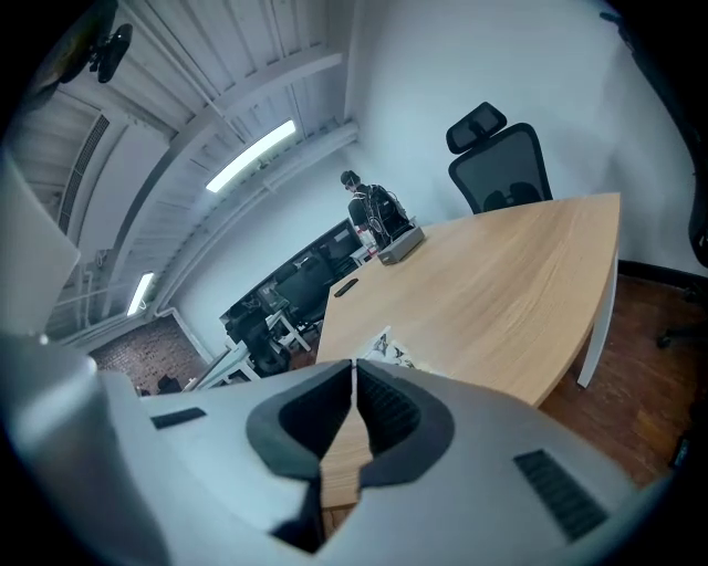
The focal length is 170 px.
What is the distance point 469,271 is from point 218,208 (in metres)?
3.73

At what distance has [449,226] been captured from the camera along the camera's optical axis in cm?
71.9

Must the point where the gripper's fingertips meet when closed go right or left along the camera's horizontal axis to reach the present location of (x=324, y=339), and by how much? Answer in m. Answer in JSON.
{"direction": "left", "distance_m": 0.083}

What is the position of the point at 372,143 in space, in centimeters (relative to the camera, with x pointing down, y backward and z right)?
(-208.6, -210.4, 28.3)

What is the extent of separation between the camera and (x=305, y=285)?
7.379ft

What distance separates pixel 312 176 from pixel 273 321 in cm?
262.4

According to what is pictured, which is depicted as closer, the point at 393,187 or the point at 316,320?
the point at 316,320

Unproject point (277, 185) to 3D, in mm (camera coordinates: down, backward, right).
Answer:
(-1543, -2347, -1234)

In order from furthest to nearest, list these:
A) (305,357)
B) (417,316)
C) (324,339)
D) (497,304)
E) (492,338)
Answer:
(305,357), (324,339), (417,316), (497,304), (492,338)

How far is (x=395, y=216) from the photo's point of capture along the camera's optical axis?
1478mm

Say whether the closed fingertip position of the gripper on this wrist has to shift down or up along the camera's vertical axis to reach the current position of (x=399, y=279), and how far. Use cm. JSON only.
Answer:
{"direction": "up", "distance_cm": 5.8}

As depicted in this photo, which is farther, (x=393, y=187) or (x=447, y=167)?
(x=393, y=187)

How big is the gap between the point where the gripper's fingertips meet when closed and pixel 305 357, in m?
2.49

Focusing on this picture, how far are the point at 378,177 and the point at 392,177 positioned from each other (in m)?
0.37

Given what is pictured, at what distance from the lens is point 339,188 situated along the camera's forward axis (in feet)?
9.48

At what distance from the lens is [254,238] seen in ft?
9.78

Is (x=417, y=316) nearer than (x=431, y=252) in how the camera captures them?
Yes

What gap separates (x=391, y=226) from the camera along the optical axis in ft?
4.91

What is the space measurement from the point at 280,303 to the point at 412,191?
317.4 centimetres

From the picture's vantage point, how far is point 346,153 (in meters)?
2.71

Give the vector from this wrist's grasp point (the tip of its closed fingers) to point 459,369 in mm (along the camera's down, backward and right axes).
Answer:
(56, -63, 136)

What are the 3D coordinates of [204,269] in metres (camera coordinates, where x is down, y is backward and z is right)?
(-0.252, -2.972, -3.312)

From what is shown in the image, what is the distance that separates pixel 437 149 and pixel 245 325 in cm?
251.4

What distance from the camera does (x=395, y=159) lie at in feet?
6.39

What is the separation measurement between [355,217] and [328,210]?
5.585ft

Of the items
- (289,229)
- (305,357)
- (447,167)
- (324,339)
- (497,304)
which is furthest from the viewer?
(289,229)

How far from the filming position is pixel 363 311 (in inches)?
20.25
